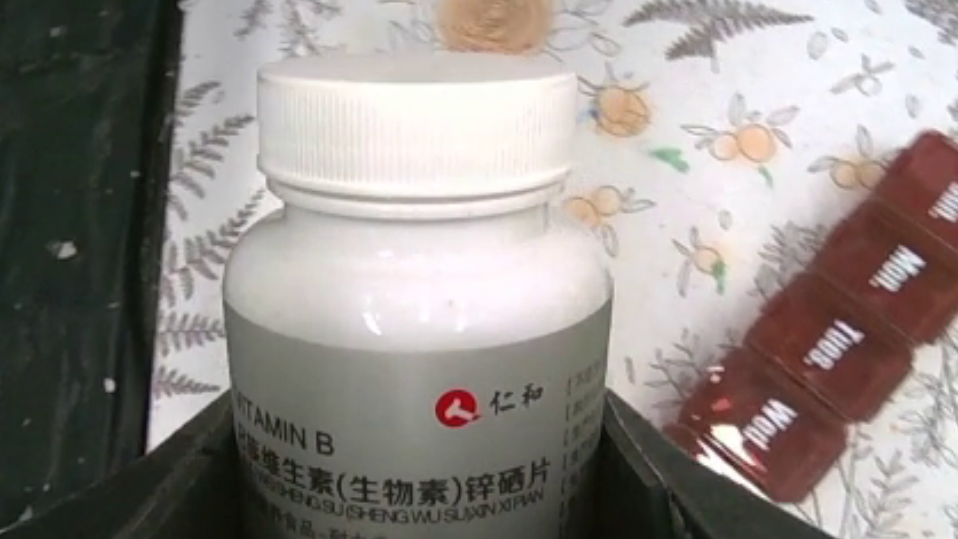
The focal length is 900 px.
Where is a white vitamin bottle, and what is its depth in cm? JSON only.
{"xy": [418, 306], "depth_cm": 9.6}
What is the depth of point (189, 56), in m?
0.325
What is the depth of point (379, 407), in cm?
9.8
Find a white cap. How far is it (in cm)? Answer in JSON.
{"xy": [413, 127], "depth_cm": 9.1}
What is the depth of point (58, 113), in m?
0.328
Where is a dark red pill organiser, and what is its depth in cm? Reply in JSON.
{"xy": [826, 356], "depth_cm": 24.4}
